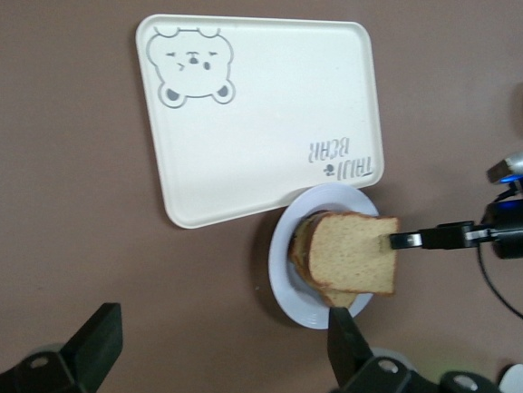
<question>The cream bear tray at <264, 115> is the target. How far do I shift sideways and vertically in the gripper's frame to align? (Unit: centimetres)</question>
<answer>Go 3 cm to the right and 14 cm up.</answer>
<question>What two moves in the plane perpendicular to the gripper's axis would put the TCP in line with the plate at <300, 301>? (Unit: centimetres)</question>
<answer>To line the gripper up with the plate at <300, 301> in its own frame, it should move 9 cm to the right and 13 cm down.</answer>
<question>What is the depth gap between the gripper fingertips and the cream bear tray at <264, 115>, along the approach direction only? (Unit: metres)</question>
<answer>It's 0.35 m.</answer>
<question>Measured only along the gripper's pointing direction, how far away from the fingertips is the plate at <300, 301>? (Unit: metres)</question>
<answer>Roughly 0.34 m.</answer>
